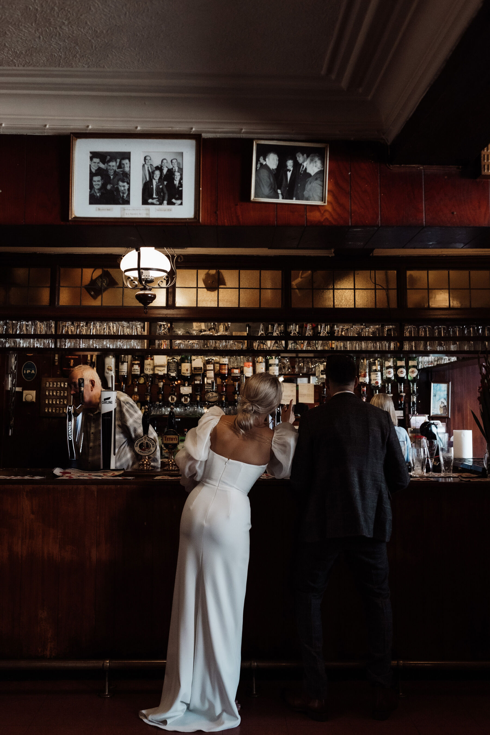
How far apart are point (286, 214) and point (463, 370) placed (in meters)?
4.31

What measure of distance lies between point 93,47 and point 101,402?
2.12 meters

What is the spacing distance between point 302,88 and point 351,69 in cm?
28

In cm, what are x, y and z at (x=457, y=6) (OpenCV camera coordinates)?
(79, -135, 203)

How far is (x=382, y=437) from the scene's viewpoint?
101 inches

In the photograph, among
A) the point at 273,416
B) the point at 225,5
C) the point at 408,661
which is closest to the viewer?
the point at 225,5

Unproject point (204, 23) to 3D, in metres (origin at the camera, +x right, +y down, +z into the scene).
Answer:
(-0.18, -1.54, 2.44)

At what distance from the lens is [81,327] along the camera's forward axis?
569 centimetres

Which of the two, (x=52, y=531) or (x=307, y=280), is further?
(x=307, y=280)

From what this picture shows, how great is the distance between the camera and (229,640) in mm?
2469

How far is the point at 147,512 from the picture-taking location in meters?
3.00

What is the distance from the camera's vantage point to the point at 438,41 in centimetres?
222

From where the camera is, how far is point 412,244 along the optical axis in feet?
11.4

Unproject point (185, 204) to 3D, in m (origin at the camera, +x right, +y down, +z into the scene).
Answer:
(-0.33, -0.92, 3.06)

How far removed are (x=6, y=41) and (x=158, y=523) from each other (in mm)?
2526

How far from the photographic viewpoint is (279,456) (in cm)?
267

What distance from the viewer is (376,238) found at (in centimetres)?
334

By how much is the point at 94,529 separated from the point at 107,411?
0.94 metres

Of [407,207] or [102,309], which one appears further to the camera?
[102,309]

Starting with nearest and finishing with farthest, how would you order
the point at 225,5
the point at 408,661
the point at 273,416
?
the point at 225,5 → the point at 408,661 → the point at 273,416

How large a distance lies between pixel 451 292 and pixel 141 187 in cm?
401

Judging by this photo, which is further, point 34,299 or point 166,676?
point 34,299

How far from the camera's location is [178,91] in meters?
2.90
